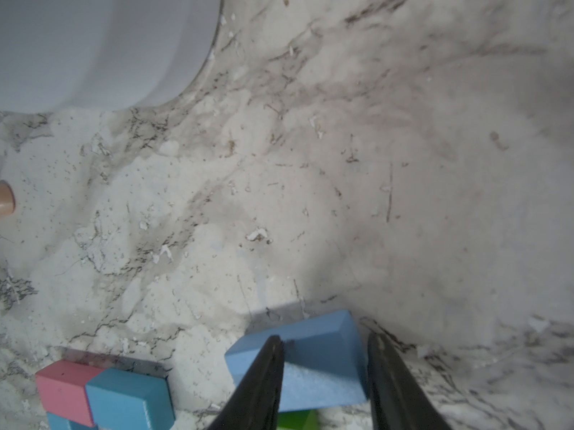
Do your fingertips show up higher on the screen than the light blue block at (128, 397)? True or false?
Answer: true
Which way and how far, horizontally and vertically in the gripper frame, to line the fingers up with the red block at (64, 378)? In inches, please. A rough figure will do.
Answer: left: 7 / down: 3
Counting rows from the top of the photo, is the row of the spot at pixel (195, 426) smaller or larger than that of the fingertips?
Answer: larger
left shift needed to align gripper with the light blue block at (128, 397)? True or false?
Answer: true
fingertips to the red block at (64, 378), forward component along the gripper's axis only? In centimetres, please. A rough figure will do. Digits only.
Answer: 4
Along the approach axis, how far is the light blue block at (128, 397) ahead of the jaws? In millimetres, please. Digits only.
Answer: 17
